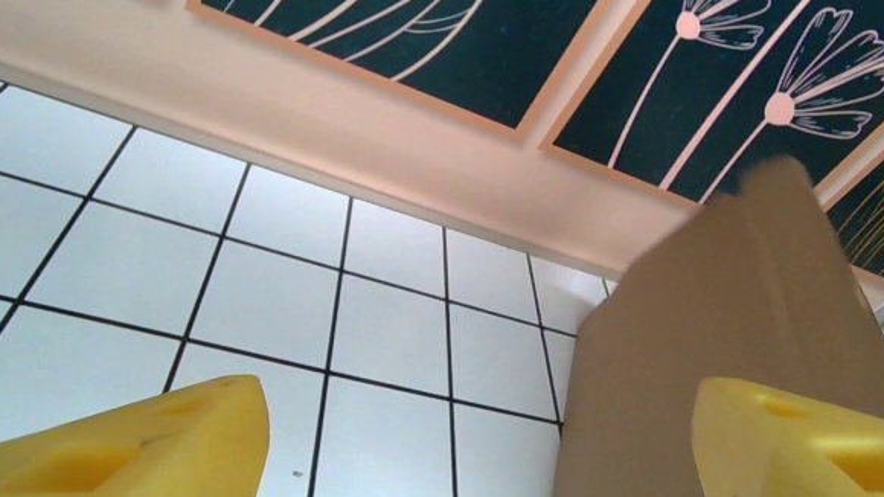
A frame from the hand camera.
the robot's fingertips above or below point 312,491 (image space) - above
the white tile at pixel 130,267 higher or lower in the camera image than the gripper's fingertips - higher
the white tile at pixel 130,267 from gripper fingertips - 410 mm
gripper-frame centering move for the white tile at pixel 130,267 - left 244 mm / down 168 mm
